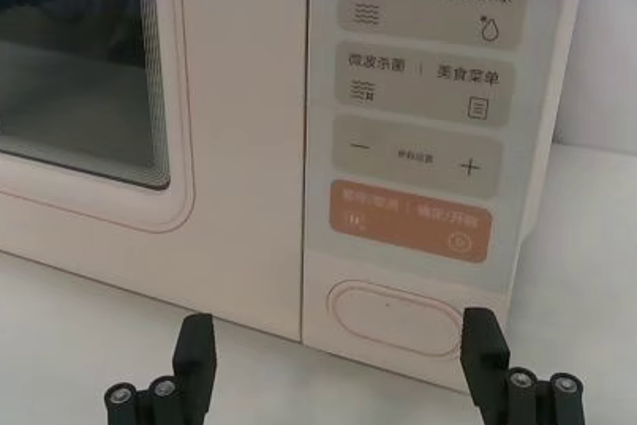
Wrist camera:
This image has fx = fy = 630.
* **distance between the orange rectangular key seen at (416, 220) and the wide cream pill-shaped button seen at (392, 318) (cm):** 4.8
* **the orange rectangular key length (cm):** 5.8
